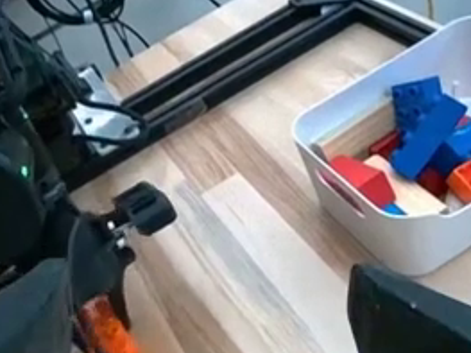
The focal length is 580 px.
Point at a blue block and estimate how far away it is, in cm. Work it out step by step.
Pixel: (421, 144)
Edges: (396, 171), (453, 100)
Apparent size = √((453 - 396)² + (171 - 100)²) = 91 px
Actual size ≈ 6.7 cm
Distance = focal length × actual size / apparent size = 580 × 6.7 / 91 = 42.7 cm
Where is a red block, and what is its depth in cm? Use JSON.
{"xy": [357, 172], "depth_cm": 44.0}
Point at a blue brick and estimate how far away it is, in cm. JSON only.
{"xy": [416, 94], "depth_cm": 46.7}
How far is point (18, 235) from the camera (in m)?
0.319
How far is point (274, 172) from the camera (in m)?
0.552
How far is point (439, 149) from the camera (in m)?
0.430
